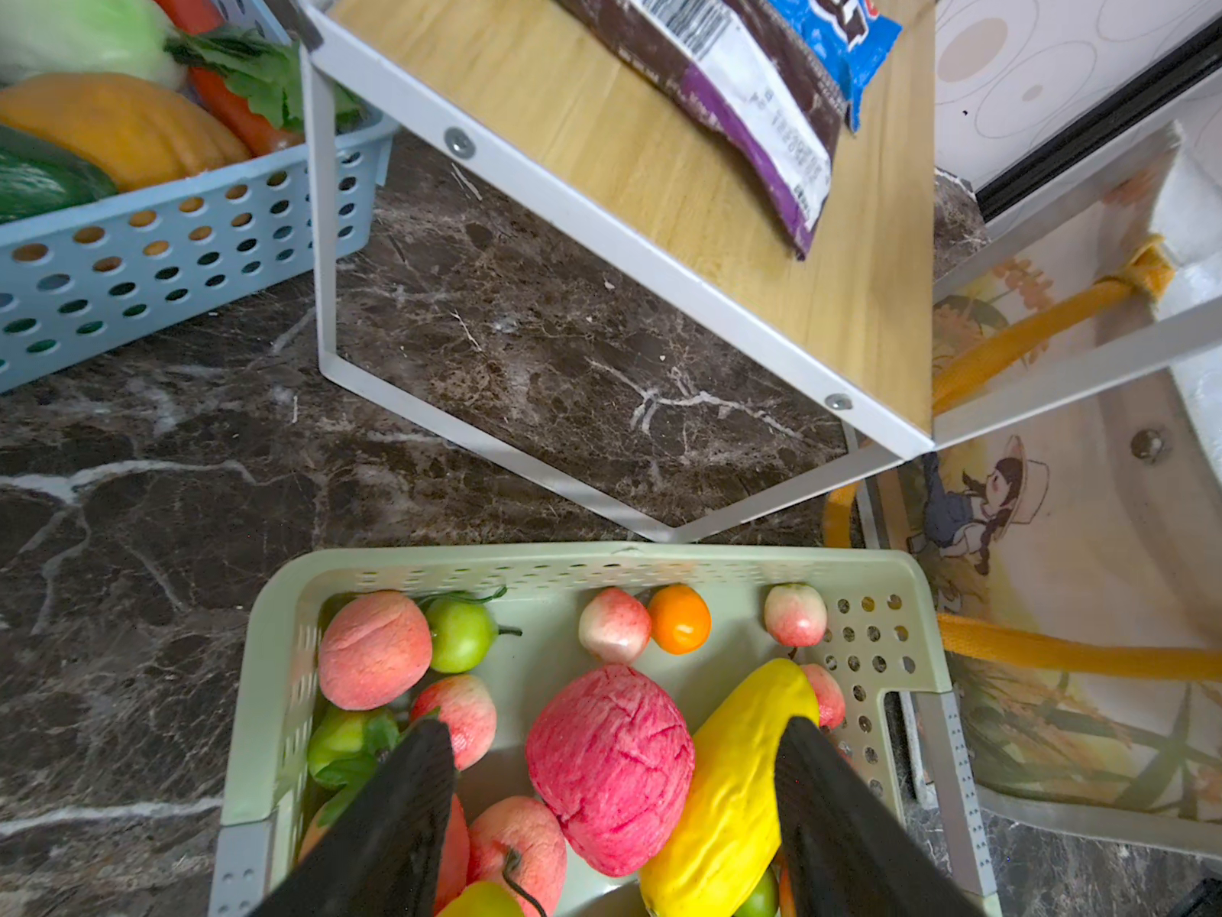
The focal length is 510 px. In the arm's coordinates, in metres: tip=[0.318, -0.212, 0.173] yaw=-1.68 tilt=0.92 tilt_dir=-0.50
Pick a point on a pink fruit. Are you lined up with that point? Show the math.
Pink fruit: at (375, 654)
Going straight down, the gripper lands at: (462, 711)
Gap right in the picture ≈ -0.034 m
Gap up in the picture ≈ 0.019 m
Picture right, in the arm's axes = (cos(yaw), sin(yaw)) = (cos(-1.68), sin(-1.68)) = (-0.109, -0.994)
Picture up, in the arm's axes = (-sin(yaw), cos(yaw)) = (0.994, -0.109)
Move = gap right * picture right + gap up * picture up = -0.034 * (-0.109, -0.994) + 0.019 * (0.994, -0.109) = (0.023, 0.032) m
New position = tip + move = (0.318, -0.212) + (0.023, 0.032) = (0.341, -0.180) m
Distance to move = sqrt(0.023^2 + 0.032^2) = 0.039 m
Lined up (within 0.02 m)? 0.039 >= 0.02, so no
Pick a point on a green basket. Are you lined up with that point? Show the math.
Green basket: at (879, 651)
Going straight down, the gripper lands at: (462, 711)
Gap right in the picture ≈ 0.215 m
Gap up in the picture ≈ 0.021 m
Picture right, in the arm's axes = (cos(yaw), sin(yaw)) = (cos(-1.68), sin(-1.68)) = (-0.109, -0.994)
Picture up, in the arm's axes = (-sin(yaw), cos(yaw)) = (0.994, -0.109)
Move = gap right * picture right + gap up * picture up = 0.215 * (-0.109, -0.994) + 0.021 * (0.994, -0.109) = (-0.003, -0.216) m
New position = tip + move = (0.318, -0.212) + (-0.003, -0.216) = (0.315, -0.428) m
Distance to move = sqrt((-0.003)^2 + (-0.216)^2) = 0.216 m
Lined up (within 0.02 m)? 0.216 >= 0.02, so no
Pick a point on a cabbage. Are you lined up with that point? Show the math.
Cabbage: at (24, 30)
Going straight down, the gripper lands at: (462, 711)
Gap right in the picture ≈ -0.181 m
Gap up in the picture ≈ 0.220 m
Picture right, in the arm's axes = (cos(yaw), sin(yaw)) = (cos(-1.68), sin(-1.68)) = (-0.109, -0.994)
Picture up, in the arm's axes = (-sin(yaw), cos(yaw)) = (0.994, -0.109)
Move = gap right * picture right + gap up * picture up = -0.181 * (-0.109, -0.994) + 0.220 * (0.994, -0.109) = (0.238, 0.156) m
New position = tip + move = (0.318, -0.212) + (0.238, 0.156) = (0.556, -0.056) m
Distance to move = sqrt(0.238^2 + 0.156^2) = 0.285 m
Lined up (within 0.02 m)? 0.285 >= 0.02, so no
